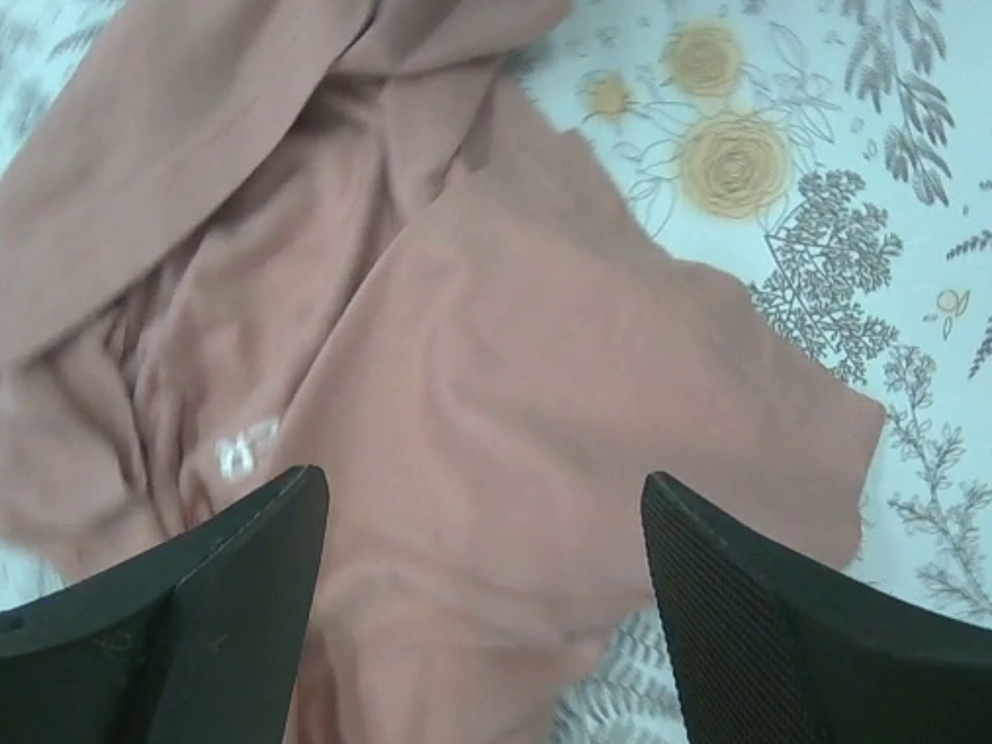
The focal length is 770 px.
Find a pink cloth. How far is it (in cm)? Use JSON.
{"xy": [290, 233], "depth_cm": 30.2}
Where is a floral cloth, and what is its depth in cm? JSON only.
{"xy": [803, 93], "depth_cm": 28.2}
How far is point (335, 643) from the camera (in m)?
0.286
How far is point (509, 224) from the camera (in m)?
0.262
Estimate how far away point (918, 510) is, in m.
0.270
